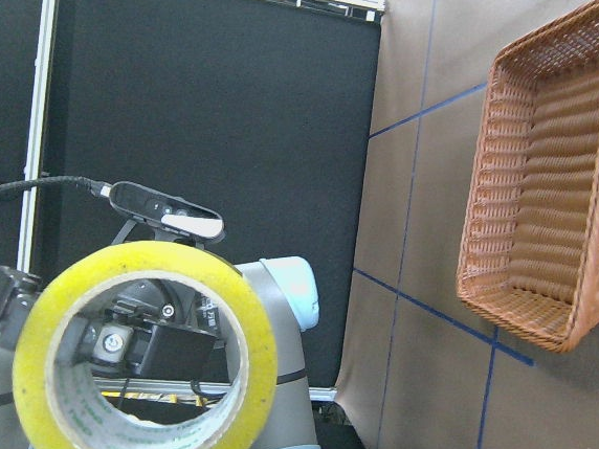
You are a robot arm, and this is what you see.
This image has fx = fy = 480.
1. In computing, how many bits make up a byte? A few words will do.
Eight bits
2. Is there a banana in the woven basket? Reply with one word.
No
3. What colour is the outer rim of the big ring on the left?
The outer rim of the ring is yellow.
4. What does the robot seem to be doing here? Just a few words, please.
Handling a roll of tape
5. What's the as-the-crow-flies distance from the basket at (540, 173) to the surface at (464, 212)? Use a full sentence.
From the basket at (540, 173) to the surface at (464, 212) it is 212 millimeters.
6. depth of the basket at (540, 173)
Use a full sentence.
The basket at (540, 173) is at a depth of 612 millimeters.
